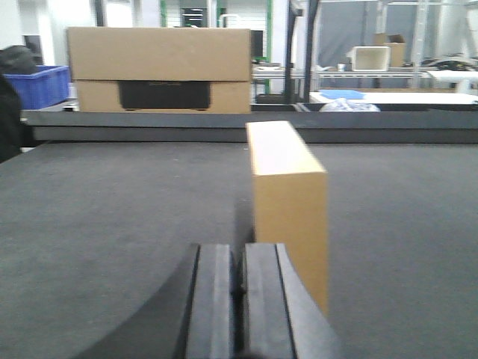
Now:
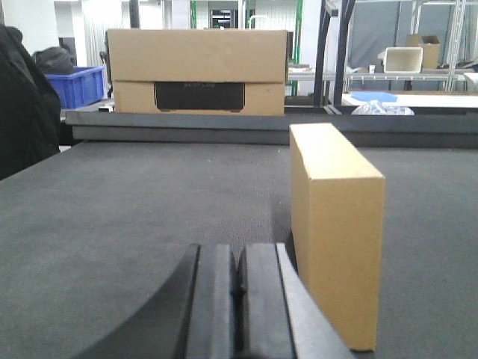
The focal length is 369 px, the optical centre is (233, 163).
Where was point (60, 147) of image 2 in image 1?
[21, 149]
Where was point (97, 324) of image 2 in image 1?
[50, 328]
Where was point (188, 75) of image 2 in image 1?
[153, 73]
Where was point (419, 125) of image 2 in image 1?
[380, 121]
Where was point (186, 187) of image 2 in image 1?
[150, 186]
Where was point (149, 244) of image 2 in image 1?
[109, 245]
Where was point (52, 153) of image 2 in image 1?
[13, 155]
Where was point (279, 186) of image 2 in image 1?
[244, 183]
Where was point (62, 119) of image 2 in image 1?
[23, 120]
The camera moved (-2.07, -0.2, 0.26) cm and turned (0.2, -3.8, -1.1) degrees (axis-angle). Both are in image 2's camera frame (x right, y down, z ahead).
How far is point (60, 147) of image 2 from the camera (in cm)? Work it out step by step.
Match in image 1: (21, 149)
Lens distortion: small
With the camera's turn undone = (21, 149) rotated by (-0.2, 3.8, 1.1) degrees = (53, 147)
Disparity in x = 53 - 60 = -7 px, too small to triangulate
Depth ≈ 122.9 cm
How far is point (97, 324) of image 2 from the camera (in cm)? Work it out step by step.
Match in image 1: (50, 328)
Lens distortion: small
With the camera's turn undone = (50, 328) rotated by (-0.2, 3.8, 1.1) degrees = (76, 321)
Disparity in x = 76 - 97 = -21 px
Pixels from centre = 76 - 233 = -157 px
Depth = (focal length · move right - pixels from centre · move ahead) / disparity = (369 · (-2.07) - (-157) · 0.26) / (-21) = (-763.83 - (-40.82)) / (-21) = -723.01 / (-21) = 34.4 cm
